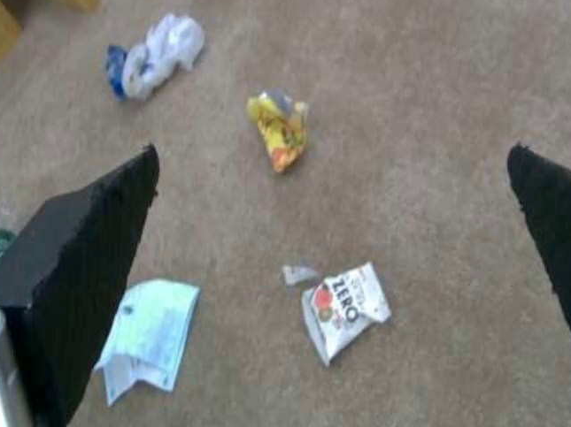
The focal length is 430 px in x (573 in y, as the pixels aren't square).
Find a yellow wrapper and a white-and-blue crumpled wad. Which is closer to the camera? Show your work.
Yellow wrapper: at (281, 131), depth ≈ 51.6 cm
White-and-blue crumpled wad: at (154, 55), depth ≈ 62.6 cm
Comparison: 51.6 < 62.6
Answer: yellow wrapper
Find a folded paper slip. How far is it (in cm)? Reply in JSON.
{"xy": [150, 337], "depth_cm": 44.8}
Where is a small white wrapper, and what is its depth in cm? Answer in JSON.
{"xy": [343, 305], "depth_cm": 40.3}
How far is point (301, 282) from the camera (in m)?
0.44
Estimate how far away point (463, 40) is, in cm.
51.5
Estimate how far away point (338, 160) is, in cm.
49.3
